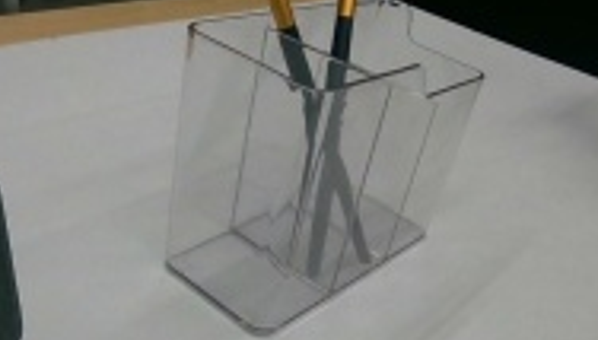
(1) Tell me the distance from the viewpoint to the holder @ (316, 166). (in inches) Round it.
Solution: 9 in
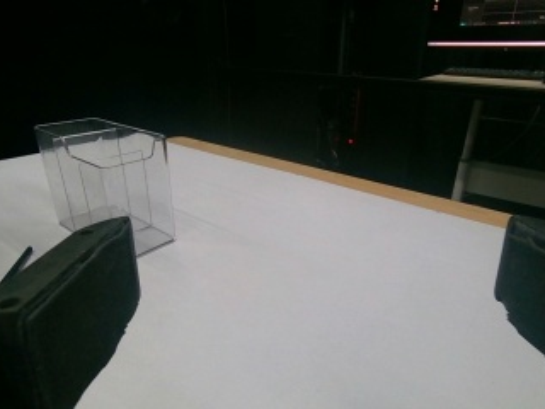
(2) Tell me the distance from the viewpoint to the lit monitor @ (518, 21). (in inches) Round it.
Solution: 52 in
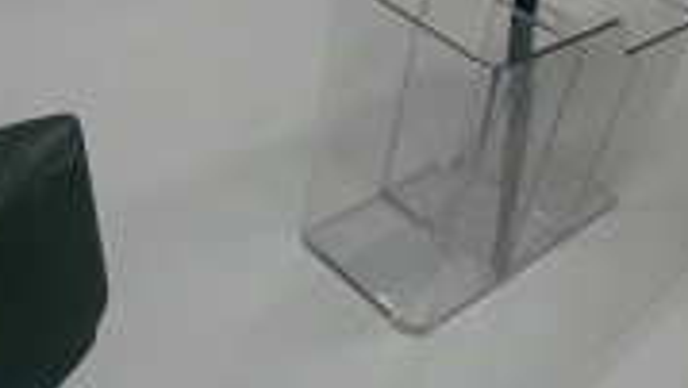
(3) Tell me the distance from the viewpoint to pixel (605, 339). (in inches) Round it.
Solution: 11 in
